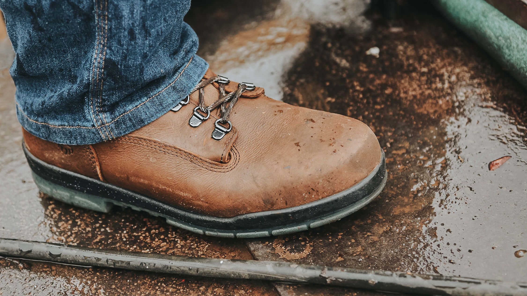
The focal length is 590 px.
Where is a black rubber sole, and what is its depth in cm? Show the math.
Position in the image: (203, 222)
Endpoints: (40, 190), (371, 200)
Size in the image = √((371 - 40)² + (200 - 190)²) = 331 px
Actual size ≈ 27.7 cm
Depth = focal length × actual size / size in the image = 590 × 27.7 / 331 = 49.4 cm
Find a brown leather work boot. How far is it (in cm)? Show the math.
Position in the image: (224, 164)
Endpoints: (31, 167), (382, 162)
Size in the image = √((382 - 31)² + (167 - 162)²) = 351 px
Actual size ≈ 28.8 cm
Depth = focal length × actual size / size in the image = 590 × 28.8 / 351 = 48.4 cm
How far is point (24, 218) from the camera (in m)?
0.556
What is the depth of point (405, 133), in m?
0.574
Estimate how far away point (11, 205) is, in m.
0.571
